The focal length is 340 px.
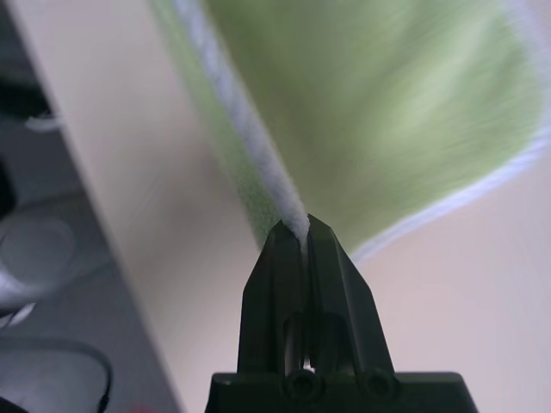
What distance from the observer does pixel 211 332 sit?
17.3 centimetres

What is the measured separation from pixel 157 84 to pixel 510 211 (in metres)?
0.19

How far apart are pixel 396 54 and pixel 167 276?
0.533 ft

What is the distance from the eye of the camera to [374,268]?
6.71 inches

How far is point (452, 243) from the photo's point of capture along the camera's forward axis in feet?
0.56

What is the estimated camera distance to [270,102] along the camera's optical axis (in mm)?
170

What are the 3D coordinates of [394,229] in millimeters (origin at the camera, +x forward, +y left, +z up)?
(170, -63, -12)

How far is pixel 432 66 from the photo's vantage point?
16.7 cm

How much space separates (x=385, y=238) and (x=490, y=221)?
0.172 feet

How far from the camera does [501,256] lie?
0.17 meters

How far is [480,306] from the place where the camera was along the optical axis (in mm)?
169

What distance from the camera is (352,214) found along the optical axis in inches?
6.79

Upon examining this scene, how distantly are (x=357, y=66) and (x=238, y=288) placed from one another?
128 mm

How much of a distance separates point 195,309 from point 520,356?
0.17m

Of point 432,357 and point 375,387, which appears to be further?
point 432,357

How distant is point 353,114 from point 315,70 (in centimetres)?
2.9

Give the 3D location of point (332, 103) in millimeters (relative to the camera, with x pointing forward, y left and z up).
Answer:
(169, -32, 52)

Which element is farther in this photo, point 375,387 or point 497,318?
point 497,318

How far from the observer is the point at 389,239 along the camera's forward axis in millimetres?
170

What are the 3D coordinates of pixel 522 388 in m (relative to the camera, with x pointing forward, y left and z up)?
(0.168, -0.128, -0.093)
